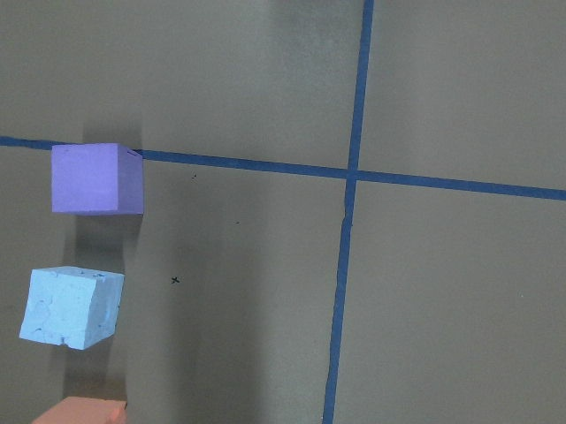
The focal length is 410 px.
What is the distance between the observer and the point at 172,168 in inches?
16.32

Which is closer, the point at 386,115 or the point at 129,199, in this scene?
the point at 129,199

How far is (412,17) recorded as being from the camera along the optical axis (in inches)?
16.43

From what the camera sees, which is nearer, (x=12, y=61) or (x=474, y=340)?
(x=474, y=340)

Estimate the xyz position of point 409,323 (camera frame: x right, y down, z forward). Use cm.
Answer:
(12.3, 11.1, 39.9)

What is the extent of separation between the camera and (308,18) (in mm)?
420

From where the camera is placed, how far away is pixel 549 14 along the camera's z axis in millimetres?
413

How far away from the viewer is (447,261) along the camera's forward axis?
0.402 m

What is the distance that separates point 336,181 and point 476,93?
0.546ft

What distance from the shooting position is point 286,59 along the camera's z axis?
418 millimetres

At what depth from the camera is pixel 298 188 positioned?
0.410 meters

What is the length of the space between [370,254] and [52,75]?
0.375m

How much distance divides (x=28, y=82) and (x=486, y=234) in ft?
1.613

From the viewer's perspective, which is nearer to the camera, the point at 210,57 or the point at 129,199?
the point at 129,199

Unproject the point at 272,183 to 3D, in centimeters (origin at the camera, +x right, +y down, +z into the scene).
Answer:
(-1.1, -2.8, 41.1)

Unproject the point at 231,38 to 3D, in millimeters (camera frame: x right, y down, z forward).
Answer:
(-54, -178, 421)

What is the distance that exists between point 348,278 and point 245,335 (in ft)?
0.379

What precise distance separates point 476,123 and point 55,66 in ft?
1.427

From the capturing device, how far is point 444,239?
1.322ft

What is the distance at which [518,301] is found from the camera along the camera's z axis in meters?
0.398

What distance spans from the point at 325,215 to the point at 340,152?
6.5 centimetres
